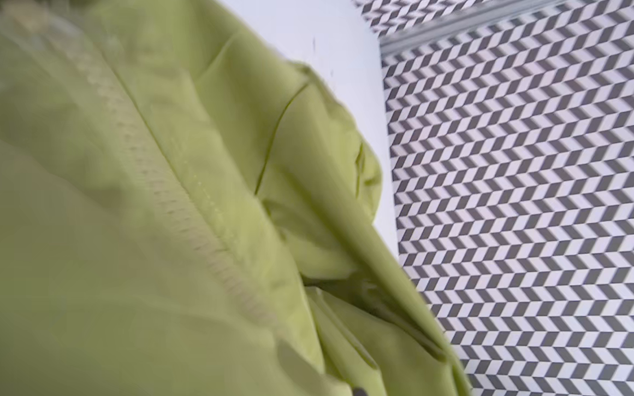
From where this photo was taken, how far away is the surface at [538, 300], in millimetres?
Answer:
About 653 mm from the camera.
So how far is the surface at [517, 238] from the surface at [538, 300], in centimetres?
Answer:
Estimated: 10.9 cm.
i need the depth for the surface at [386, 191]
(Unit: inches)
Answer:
The depth is 27.6 in.
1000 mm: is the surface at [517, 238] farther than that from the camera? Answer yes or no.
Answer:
no
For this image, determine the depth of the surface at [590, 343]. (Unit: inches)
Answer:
Depth: 24.0 in.
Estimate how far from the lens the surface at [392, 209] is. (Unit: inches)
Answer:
About 28.4 in.
